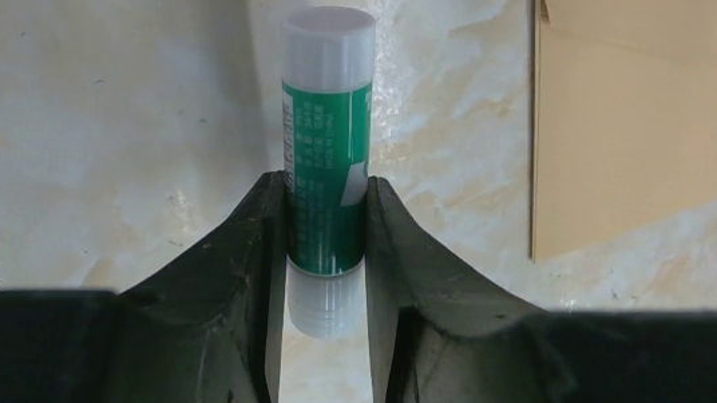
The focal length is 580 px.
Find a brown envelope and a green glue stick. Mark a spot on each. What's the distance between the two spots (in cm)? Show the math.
Brown envelope: pixel (709, 34), depth: about 20.9 cm
Green glue stick: pixel (328, 31), depth: about 11.2 cm
Offset across the image: about 14.1 cm
Depth offset = 20.9 - 11.2 = 9.7 cm
Distance = sqrt(offset across the image^2 + depth offset^2) = sqrt(14.1^2 + 9.7^2) = 17.1 cm
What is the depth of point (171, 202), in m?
0.165
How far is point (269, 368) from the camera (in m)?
0.113
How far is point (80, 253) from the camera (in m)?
0.161
